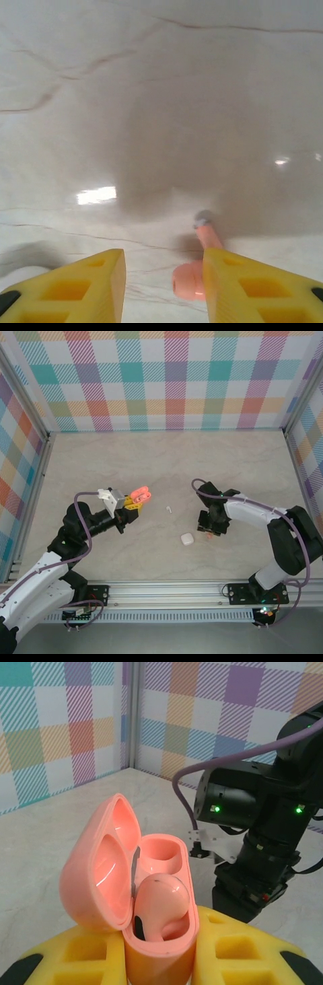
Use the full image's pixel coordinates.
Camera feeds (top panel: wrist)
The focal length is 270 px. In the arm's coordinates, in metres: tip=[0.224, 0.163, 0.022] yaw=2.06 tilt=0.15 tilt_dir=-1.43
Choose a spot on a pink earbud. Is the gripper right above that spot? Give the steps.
Pink earbud: pixel (193, 278)
Where the gripper would land: (168, 235)
Gap right in the image ~ 0.010 m
Gap up in the image ~ -0.012 m
Image right, in the arm's axes = (cos(yaw), sin(yaw)) = (cos(2.06), sin(2.06)) = (-0.470, 0.883)
Image up, in the arm's axes = (-sin(yaw), cos(yaw)) = (-0.883, -0.470)
Move = gap right * image right + gap up * image up = 0.010 * (-0.470, 0.883) + (-0.012) * (-0.883, -0.470) = (0.006, 0.014) m
Target = tip + move = (0.224, 0.163) + (0.006, 0.014) = (0.230, 0.177) m
Distance to move = sqrt(0.006**2 + 0.014**2) = 0.015 m
Lined up (within 0.02 m)? 0.015 < 0.02, so yes
